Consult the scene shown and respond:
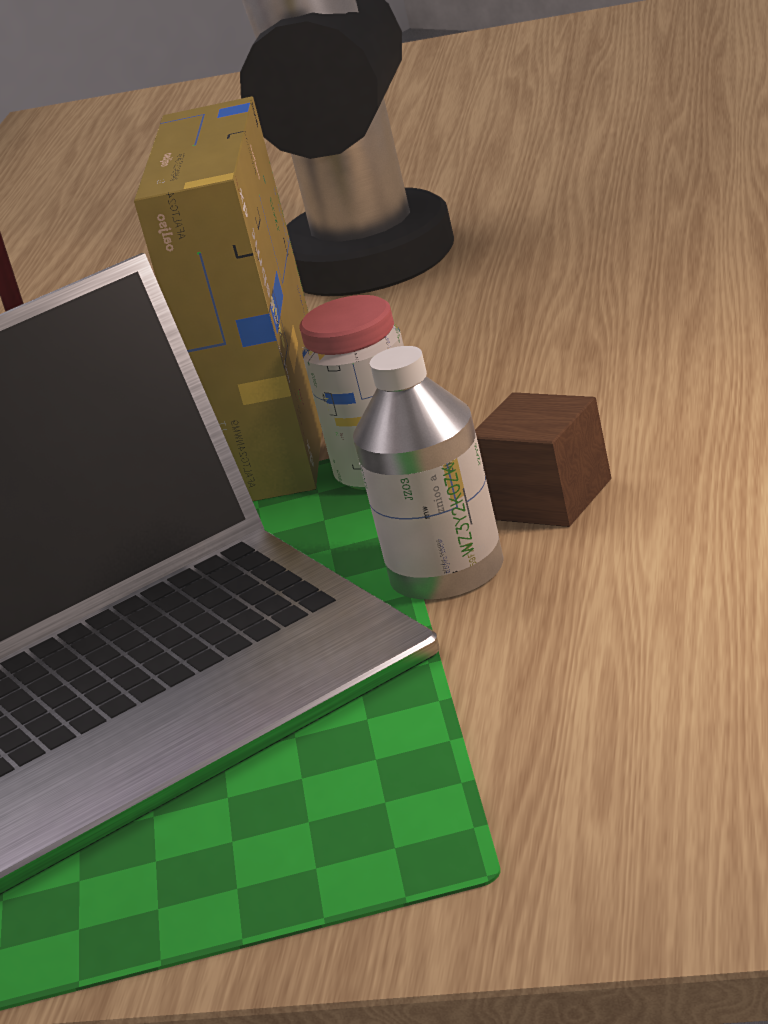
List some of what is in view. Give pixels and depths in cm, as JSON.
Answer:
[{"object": "box", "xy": [234, 288], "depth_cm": 136.0}]

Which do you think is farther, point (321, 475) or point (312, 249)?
point (312, 249)

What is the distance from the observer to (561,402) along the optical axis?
1.329 metres

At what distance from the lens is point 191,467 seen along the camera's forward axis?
135.0 centimetres

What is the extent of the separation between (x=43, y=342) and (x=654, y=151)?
707 millimetres

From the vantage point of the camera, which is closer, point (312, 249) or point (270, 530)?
point (270, 530)

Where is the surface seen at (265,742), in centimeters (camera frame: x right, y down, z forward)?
(-6.3, 12.2, 116.9)

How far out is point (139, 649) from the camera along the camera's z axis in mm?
1268

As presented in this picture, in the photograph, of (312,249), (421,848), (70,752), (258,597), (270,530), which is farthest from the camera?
(312,249)

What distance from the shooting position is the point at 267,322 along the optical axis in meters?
1.370

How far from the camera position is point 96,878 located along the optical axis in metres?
1.103

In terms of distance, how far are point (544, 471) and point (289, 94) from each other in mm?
477

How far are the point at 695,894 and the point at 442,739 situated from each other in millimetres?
193

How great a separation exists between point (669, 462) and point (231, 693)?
0.326 metres

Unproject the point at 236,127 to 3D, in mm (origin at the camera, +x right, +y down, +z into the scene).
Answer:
(-95, -246, 1415)

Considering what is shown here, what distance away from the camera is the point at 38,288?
187.6cm

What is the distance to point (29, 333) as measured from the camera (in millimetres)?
1307

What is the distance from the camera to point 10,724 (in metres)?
1.227
